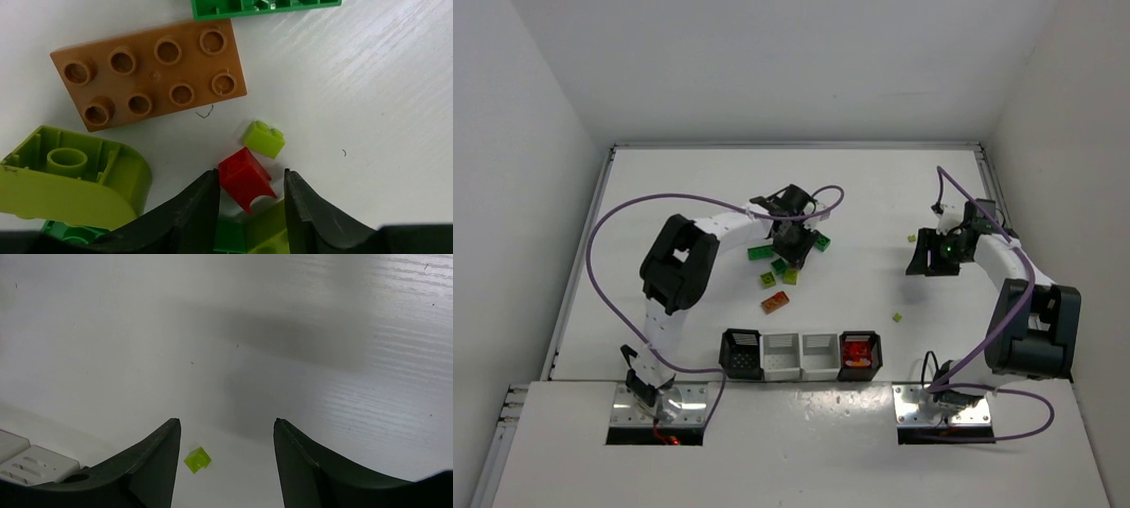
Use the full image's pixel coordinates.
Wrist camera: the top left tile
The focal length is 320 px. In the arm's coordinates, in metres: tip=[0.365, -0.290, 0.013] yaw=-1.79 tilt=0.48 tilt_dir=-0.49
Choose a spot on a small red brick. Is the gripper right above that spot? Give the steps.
Small red brick: at (243, 177)
Spot straight below the gripper: (250, 176)
Offset right in the image ≈ -0.003 m
Offset up in the image ≈ 0.003 m
Image right, in the arm's axes = (cos(yaw), sin(yaw)) = (cos(-1.79), sin(-1.79)) = (-0.217, -0.976)
Image up, in the arm's axes = (-sin(yaw), cos(yaw)) = (0.976, -0.217)
Move = offset right × image right + offset up × image up = -0.003 × (-0.217, -0.976) + 0.003 × (0.976, -0.217) = (0.004, 0.002) m
Target = tip + move = (0.365, -0.290) + (0.004, 0.002) = (0.369, -0.288) m
Length of the move = √(0.004² + 0.002²) = 0.004 m
Lined up (within 0.02 m)? 0.004 < 0.02, so yes
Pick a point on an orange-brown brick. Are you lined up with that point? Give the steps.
Orange-brown brick: at (147, 86)
Spot straight below the gripper: (250, 176)
Offset right in the image ≈ -0.038 m
Offset up in the image ≈ 0.047 m
Image right, in the arm's axes = (cos(yaw), sin(yaw)) = (cos(-1.79), sin(-1.79)) = (-0.217, -0.976)
Image up, in the arm's axes = (-sin(yaw), cos(yaw)) = (0.976, -0.217)
Move = offset right × image right + offset up × image up = -0.038 × (-0.217, -0.976) + 0.047 × (0.976, -0.217) = (0.054, 0.027) m
Target = tip + move = (0.365, -0.290) + (0.054, 0.027) = (0.419, -0.263) m
Length of the move = √(0.054² + 0.027²) = 0.060 m
Lined up (within 0.02 m)? 0.060 ≥ 0.02, so no
